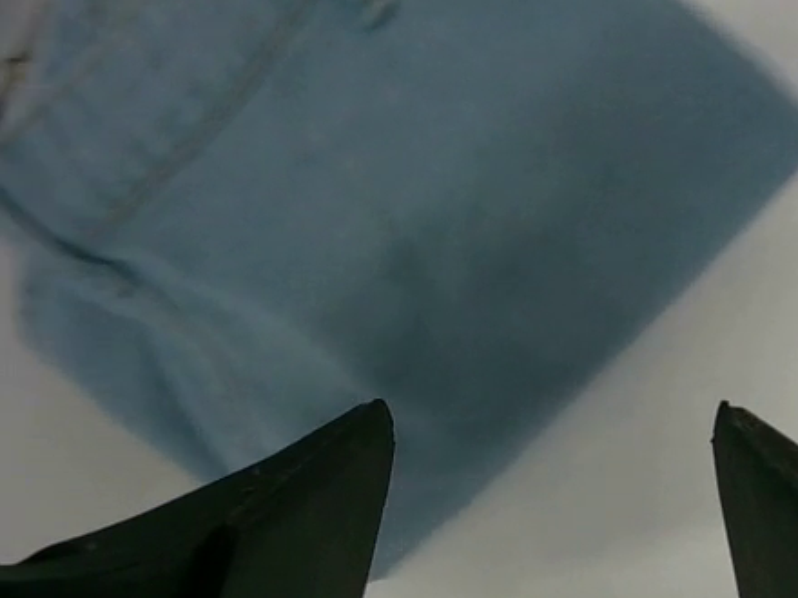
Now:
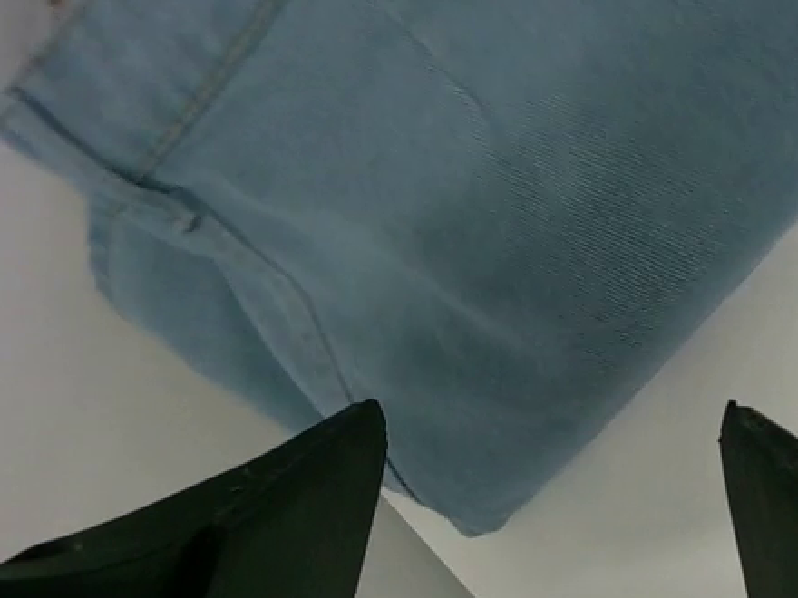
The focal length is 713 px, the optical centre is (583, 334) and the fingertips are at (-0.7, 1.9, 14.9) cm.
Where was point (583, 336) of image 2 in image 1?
[476, 400]
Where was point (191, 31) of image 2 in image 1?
[140, 136]
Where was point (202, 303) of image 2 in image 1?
[122, 361]
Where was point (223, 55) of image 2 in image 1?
[167, 158]
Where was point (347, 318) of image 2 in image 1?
[261, 384]
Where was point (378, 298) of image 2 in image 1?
[292, 371]
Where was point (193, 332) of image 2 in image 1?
[114, 385]
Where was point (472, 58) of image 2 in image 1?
[383, 188]
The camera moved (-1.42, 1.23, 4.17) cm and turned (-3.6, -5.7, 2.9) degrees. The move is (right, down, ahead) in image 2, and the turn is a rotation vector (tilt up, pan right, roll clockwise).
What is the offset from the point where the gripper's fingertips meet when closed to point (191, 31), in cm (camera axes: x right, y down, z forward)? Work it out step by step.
Match in image 1: (140, 136)
Lens distortion: small
With the camera's turn undone = (140, 136) rotated by (3.6, 5.7, -2.9) degrees = (216, 120)
Shift in y = 120 - 31 = 89 px
Pixels from centre = 120 - 334 = -214 px
Depth = (focal length * move down - pixels from centre * move ahead) / shift = (713 * 1.23 - (-214) * 4.17) / 89 = (876.99 - (-892.38)) / 89 = 1769.37 / 89 = 19.9 cm
Right of the camera ~ -11.1 cm
Down from the camera ~ -8.6 cm
From the fingertips = (right, down, depth) - fingertips = (-11.1, -8.6, 19.9) - (-0.7, 1.9, 14.9) = (-10.4, -10.5, 5.0) cm
If I closed now, would that point be between the fingertips? no
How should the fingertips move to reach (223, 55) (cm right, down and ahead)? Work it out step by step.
Match in image 1: (167, 158)
Lens distortion: small
With the camera's turn undone = (167, 158) rotated by (3.6, 5.7, -2.9) degrees = (242, 139)
Shift in y = 139 - 55 = 84 px
Pixels from centre = 139 - 334 = -195 px
Depth = (focal length * move down - pixels from centre * move ahead) / shift = (713 * 1.23 - (-195) * 4.17) / 84 = (876.99 - (-813.15)) / 84 = 1690.14 / 84 = 20.1 cm
Right of the camera ~ -10.3 cm
Down from the camera ~ -8.0 cm
From the fingertips = (right, down, depth) - fingertips = (-10.3, -8.0, 20.1) - (-0.7, 1.9, 14.9) = (-9.6, -9.9, 5.2) cm
If I closed now, would that point be between the fingertips? no
